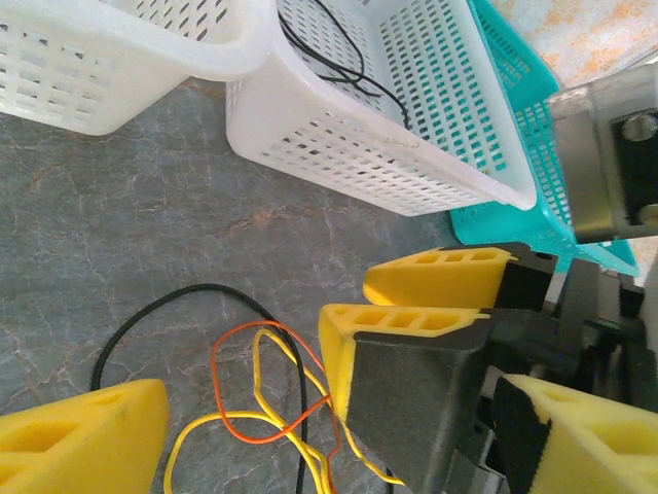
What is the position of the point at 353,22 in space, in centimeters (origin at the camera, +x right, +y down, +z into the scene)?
(3.4, -26.0, 46.2)

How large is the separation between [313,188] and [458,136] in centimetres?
15.9

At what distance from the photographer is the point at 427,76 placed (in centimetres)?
41.6

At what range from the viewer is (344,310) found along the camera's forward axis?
147mm

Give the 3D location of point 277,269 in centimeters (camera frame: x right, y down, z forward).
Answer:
(-3.0, 1.4, 26.2)

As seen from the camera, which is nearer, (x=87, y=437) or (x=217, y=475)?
(x=87, y=437)

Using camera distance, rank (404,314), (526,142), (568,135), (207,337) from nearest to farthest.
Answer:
(568,135), (404,314), (207,337), (526,142)

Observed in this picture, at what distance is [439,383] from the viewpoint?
106mm

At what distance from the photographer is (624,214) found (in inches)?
3.64

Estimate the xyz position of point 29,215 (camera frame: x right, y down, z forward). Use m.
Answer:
(-0.133, -0.015, 0.181)

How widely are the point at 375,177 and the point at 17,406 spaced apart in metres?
0.230

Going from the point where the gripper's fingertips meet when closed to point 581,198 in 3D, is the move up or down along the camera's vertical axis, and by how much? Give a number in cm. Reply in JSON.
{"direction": "up", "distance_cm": 4.7}

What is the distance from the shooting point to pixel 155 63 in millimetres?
127

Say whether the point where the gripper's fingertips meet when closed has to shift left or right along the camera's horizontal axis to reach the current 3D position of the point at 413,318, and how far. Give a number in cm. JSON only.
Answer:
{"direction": "right", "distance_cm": 2.7}

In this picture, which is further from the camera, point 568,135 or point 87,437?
point 568,135

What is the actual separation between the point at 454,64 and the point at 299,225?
0.249 meters

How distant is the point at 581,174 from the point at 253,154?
0.203 metres

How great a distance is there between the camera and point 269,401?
0.730 ft

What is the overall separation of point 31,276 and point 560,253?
1.407 ft

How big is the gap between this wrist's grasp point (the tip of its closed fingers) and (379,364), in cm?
2.8

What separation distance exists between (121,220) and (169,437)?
0.358ft

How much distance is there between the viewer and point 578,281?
0.129 meters

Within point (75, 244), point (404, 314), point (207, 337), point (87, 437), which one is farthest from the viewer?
point (207, 337)

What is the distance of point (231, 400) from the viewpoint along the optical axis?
20.9cm

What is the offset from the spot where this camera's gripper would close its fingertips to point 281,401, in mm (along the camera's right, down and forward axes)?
(-25, 52, 134)

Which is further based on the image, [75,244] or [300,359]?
[300,359]

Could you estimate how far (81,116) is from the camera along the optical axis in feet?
0.598
